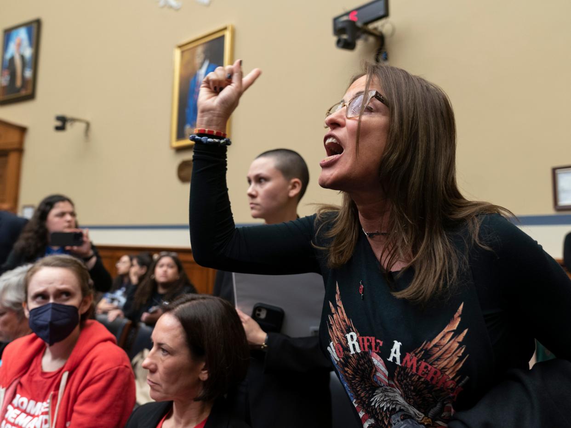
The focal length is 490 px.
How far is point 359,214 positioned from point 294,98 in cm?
474

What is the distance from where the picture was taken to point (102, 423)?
5.50ft

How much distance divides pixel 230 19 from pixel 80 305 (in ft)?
17.3

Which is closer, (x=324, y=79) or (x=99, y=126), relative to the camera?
(x=324, y=79)

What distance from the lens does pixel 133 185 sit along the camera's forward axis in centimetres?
731

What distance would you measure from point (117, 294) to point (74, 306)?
154 inches

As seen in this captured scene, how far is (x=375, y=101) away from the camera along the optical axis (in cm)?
105

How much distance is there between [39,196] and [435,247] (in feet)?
29.0

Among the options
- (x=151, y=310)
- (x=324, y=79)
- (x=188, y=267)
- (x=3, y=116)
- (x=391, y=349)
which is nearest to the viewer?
(x=391, y=349)

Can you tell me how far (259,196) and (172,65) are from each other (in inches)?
217

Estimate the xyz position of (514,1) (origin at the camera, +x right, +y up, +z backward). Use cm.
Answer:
(190, 176, -403)

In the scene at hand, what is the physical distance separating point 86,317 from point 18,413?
1.34 ft

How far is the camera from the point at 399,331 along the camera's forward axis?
36.5 inches

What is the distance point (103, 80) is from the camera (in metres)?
7.87

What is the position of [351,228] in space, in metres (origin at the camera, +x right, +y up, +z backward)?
(0.15, -0.03, -1.13)

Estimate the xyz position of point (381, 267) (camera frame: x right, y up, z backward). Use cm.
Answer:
(20, -11, -102)

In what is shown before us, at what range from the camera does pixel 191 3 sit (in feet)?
22.2

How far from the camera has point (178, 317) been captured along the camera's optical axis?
157 centimetres

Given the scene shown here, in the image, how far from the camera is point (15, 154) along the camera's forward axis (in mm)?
8836

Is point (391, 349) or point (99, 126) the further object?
point (99, 126)

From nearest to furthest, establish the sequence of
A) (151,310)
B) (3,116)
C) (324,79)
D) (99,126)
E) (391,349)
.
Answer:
1. (391,349)
2. (151,310)
3. (324,79)
4. (99,126)
5. (3,116)

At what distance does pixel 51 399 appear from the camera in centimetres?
175

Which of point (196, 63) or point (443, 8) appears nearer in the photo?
point (443, 8)
